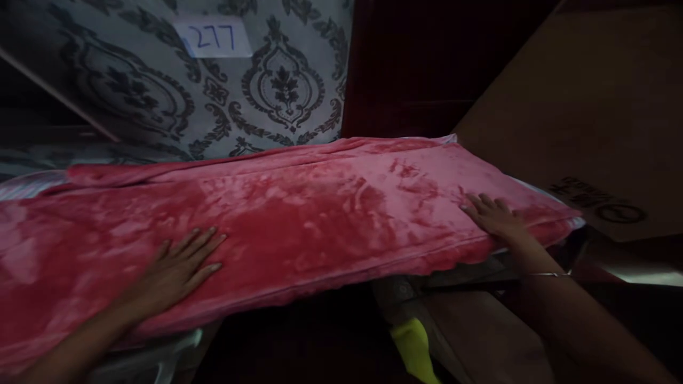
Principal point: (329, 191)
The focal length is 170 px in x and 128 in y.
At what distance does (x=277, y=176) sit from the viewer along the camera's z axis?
466mm

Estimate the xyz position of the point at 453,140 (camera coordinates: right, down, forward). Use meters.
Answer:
(0.502, -0.274, 0.695)

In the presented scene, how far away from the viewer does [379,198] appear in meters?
0.424

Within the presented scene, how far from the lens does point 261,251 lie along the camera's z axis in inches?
12.35

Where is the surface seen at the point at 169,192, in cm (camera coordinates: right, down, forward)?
(-39.0, 0.1, 42.0)

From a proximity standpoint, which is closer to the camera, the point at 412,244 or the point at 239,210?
the point at 412,244

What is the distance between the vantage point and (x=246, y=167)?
497 millimetres

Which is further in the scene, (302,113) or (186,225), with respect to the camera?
(302,113)

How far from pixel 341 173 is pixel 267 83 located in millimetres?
363

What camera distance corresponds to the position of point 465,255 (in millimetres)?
350

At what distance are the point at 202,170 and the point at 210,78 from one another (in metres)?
0.295

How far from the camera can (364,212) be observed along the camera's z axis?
0.390 meters

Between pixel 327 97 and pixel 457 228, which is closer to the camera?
pixel 457 228

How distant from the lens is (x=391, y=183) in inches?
18.07

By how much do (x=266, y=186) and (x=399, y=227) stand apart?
339mm

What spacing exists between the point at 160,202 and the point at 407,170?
2.101ft

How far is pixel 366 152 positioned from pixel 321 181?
0.245 m

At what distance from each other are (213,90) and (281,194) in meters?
0.387

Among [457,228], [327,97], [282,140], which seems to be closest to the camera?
[457,228]

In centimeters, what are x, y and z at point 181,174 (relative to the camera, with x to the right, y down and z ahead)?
(-40.4, -6.5, 47.1)

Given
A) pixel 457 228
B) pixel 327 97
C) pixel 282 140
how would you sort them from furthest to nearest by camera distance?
1. pixel 282 140
2. pixel 327 97
3. pixel 457 228

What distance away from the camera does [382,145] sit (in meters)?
0.616

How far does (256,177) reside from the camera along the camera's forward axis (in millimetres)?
465
